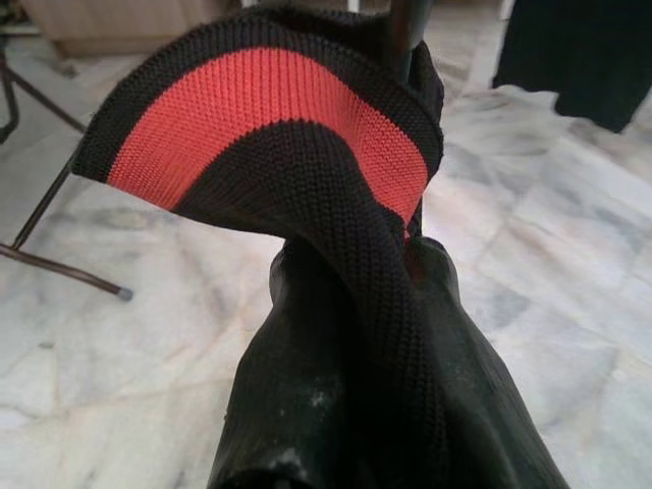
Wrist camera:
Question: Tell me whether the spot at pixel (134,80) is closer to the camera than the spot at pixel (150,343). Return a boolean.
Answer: true

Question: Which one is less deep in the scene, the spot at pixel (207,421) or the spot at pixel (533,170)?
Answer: spot at pixel (207,421)

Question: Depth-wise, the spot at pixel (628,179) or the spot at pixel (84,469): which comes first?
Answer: spot at pixel (84,469)

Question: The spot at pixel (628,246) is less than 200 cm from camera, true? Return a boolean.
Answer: true

